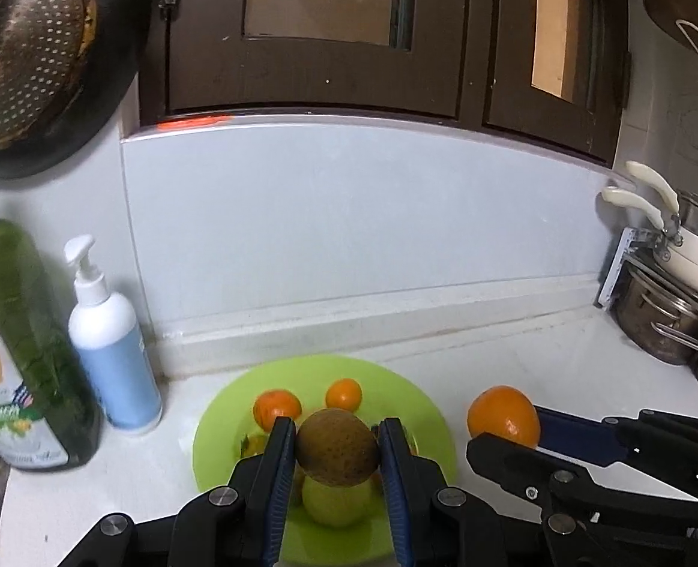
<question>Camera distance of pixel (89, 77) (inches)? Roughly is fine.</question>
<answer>approx. 7 inches</answer>
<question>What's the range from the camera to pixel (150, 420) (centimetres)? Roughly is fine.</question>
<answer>approx. 28 centimetres</answer>
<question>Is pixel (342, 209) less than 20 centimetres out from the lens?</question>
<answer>no</answer>
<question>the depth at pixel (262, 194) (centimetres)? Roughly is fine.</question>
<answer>approx. 32 centimetres</answer>
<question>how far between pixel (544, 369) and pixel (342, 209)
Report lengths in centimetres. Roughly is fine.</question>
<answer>approx. 32 centimetres</answer>
